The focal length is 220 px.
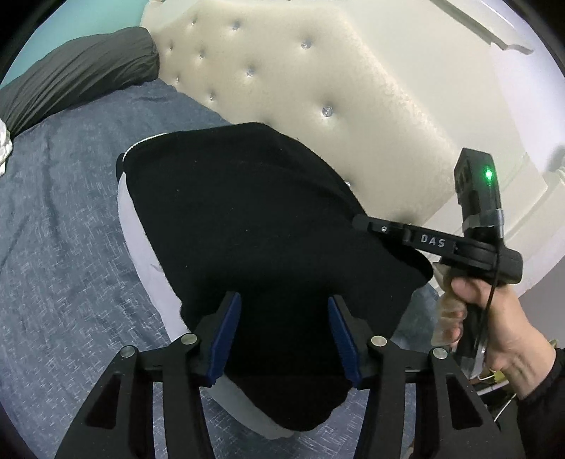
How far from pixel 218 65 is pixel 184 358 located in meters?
0.57

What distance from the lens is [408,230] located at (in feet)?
0.52

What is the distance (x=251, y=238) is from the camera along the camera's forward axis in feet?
0.52

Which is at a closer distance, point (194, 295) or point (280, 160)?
point (194, 295)

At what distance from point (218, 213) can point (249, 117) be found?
0.35 metres

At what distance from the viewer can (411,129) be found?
0.26m

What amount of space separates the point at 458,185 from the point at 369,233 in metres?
0.13

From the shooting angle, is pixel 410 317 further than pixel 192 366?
Yes

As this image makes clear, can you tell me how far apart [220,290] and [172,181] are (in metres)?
0.12

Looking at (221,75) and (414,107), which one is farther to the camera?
(221,75)

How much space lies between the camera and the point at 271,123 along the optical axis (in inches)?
15.45

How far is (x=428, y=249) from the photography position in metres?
0.14

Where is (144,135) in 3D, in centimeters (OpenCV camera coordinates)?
(-29.3, -21.8, 34.9)

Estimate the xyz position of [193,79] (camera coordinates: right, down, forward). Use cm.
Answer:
(-24.9, -44.0, 44.0)

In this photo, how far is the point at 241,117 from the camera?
42.5cm

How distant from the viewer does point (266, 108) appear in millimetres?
380

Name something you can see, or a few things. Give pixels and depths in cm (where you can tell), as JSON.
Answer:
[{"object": "bed", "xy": [60, 226]}, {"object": "headboard", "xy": [318, 81], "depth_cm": 29.8}]

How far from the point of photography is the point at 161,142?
21.1 cm
